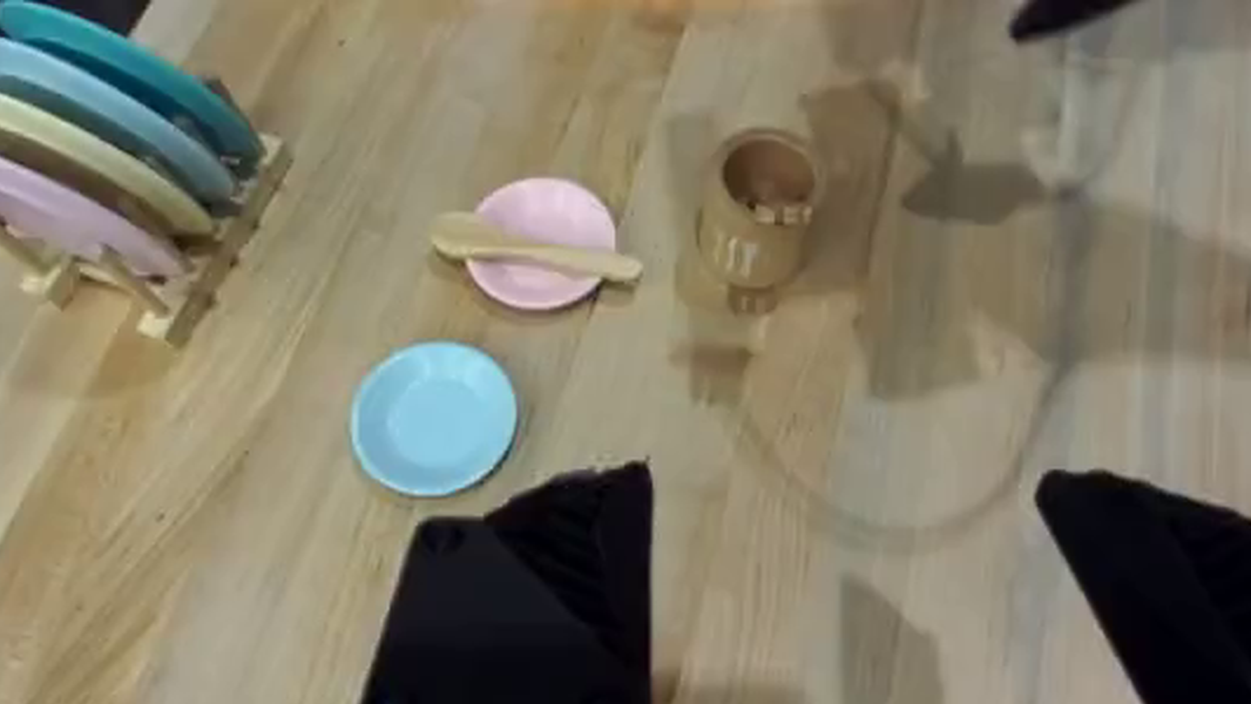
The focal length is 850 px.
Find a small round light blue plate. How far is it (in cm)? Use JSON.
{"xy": [435, 400], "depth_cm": 42.0}
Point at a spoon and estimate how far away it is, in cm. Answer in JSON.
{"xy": [465, 235], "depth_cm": 43.9}
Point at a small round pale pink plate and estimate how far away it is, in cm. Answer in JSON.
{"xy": [545, 210], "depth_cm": 45.7}
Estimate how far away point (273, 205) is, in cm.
46.4
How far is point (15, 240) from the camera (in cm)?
42.5
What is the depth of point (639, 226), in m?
0.463
